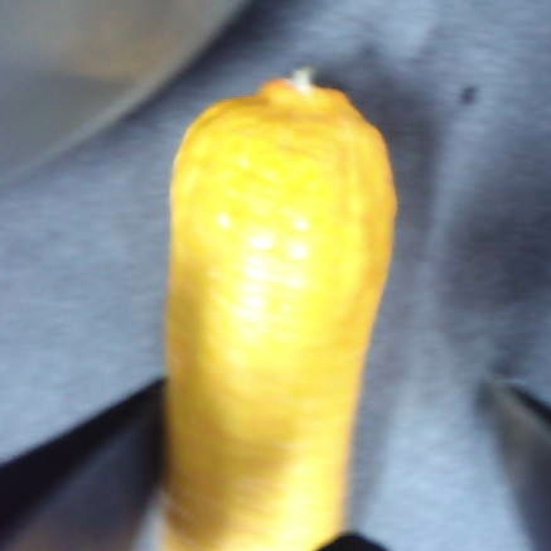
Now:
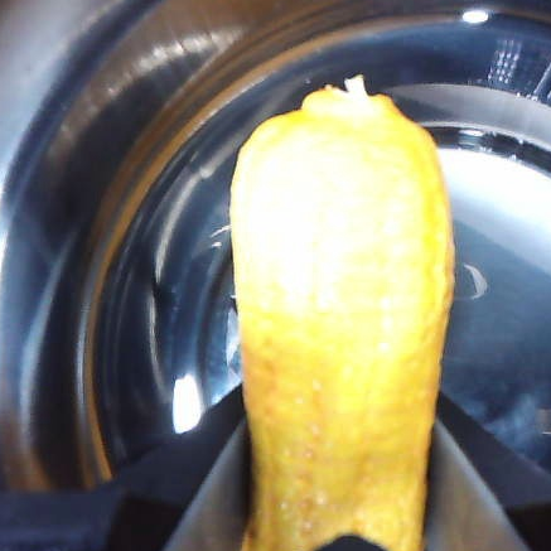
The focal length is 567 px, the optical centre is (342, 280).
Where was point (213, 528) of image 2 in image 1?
on the gripper
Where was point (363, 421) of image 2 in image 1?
moved
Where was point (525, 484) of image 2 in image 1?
on the gripper
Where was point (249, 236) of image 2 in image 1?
moved
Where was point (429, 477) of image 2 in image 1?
on the gripper
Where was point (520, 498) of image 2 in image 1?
on the gripper
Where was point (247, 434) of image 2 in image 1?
on the gripper
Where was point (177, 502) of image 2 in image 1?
on the gripper
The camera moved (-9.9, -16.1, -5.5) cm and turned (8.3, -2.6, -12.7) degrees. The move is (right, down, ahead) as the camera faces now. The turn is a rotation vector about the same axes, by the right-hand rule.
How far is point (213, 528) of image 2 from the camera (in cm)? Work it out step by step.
Same point in image 1: it moves with the camera, so can't triangulate
Estimated depth ≈ 7.6 cm
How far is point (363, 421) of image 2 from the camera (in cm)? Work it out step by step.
Same point in image 1: it moved, so can't triangulate
Estimated depth ≈ 9.0 cm
